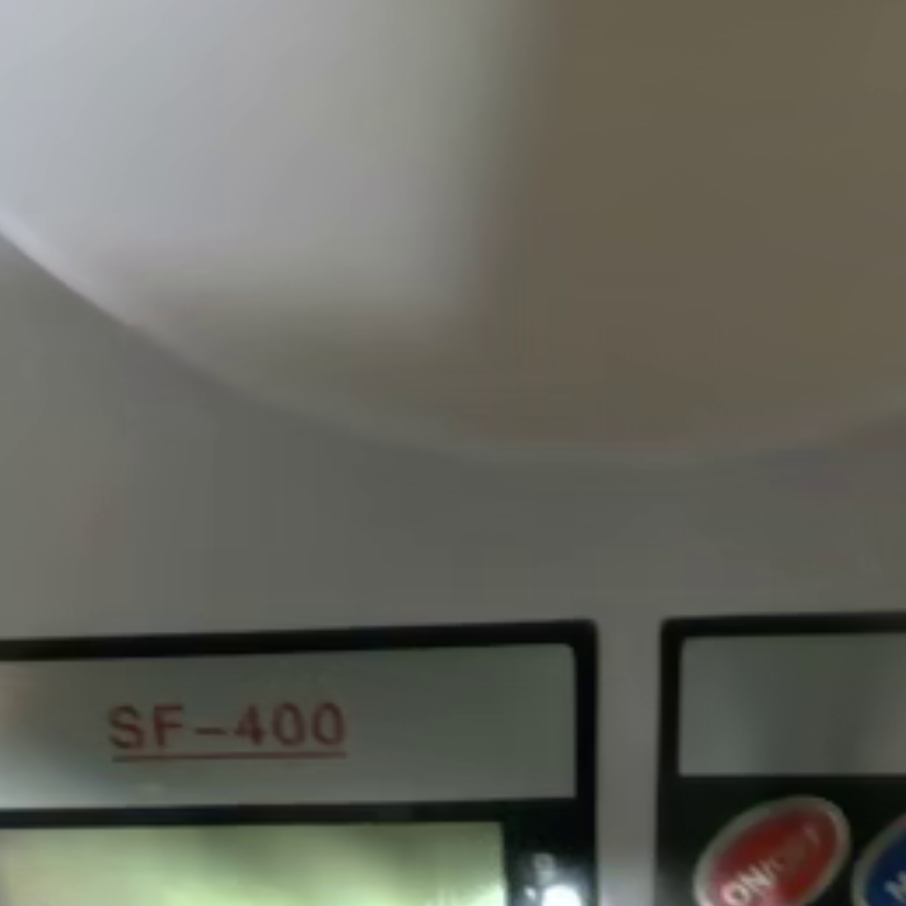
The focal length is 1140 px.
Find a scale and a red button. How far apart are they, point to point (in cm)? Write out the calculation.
Scale: at (463, 659), depth ~ 10.2 cm
Red button: at (774, 858), depth ~ 10.5 cm
Gap in the image plane ~ 3.5 cm
Depth gap = 10.5 - 10.2 = 0.3 cm
Straight-line distance = sqrt(gap in the image plane**2 + depth gap**2) = sqrt(3.5**2 + 0.3**2) = 3.5 cm
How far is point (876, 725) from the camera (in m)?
0.101
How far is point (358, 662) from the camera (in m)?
0.103
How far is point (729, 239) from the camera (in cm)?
8.2
